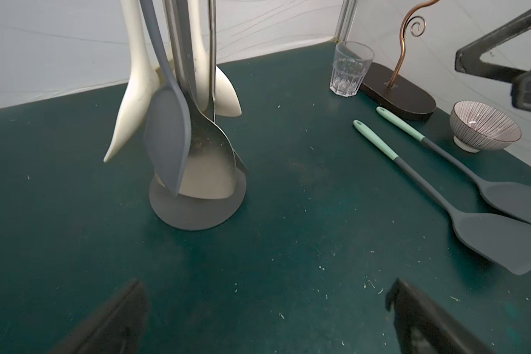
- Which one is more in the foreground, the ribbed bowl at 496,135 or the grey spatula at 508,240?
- The grey spatula, I think.
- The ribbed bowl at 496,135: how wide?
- About 11.6 cm across.
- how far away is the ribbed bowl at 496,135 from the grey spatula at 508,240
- Roughly 22.4 cm.
